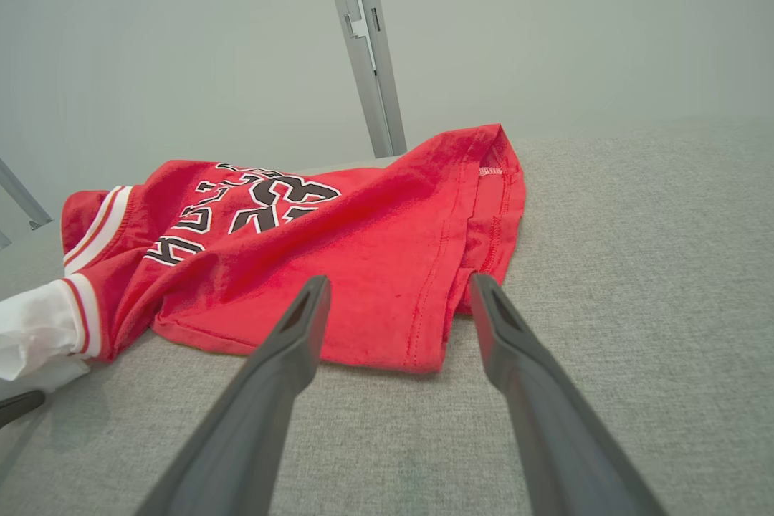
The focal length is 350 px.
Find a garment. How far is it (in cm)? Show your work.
Location: (195, 259)
Opposite edges: (32, 296), (515, 242)
Span in the image = √((515 − 32)² + (296 − 242)²) = 486 px
Physical span ≈ 31.3 cm
Distance from the camera = focal length × physical span ÷ span in the image = 350 × 31.3 ÷ 486 = 22.5 cm
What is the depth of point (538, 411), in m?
0.066
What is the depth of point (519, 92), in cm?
64.9
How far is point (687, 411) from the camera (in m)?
0.143
